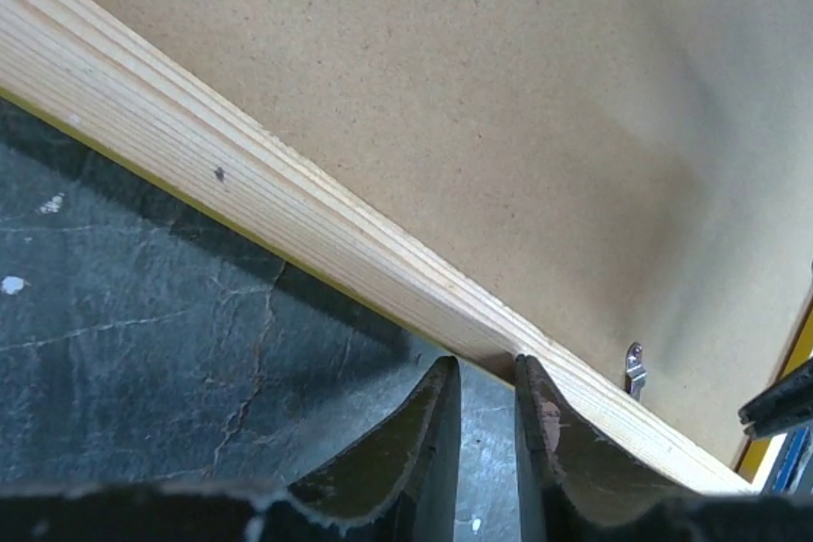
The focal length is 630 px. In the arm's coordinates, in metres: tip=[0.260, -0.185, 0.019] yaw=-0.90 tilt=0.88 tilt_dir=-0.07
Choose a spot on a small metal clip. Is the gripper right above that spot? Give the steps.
Small metal clip: at (634, 371)
Where the gripper would land: (484, 371)
Gap right in the picture ≈ 0.067 m
Gap up in the picture ≈ -0.021 m
Picture right, in the arm's axes = (cos(yaw), sin(yaw)) = (cos(-0.90), sin(-0.90)) = (0.622, -0.783)
Picture up, in the arm's axes = (-sin(yaw), cos(yaw)) = (0.783, 0.622)
Move = gap right × picture right + gap up × picture up = 0.067 × (0.622, -0.783) + (-0.021) × (0.783, 0.622) = (0.025, -0.066) m
Goal = tip + move = (0.260, -0.185) + (0.025, -0.066) = (0.285, -0.251) m
Length of the move = √(0.025² + (-0.066)²) = 0.071 m
Lined up (within 0.02 m)? 0.071 ≥ 0.02, so no
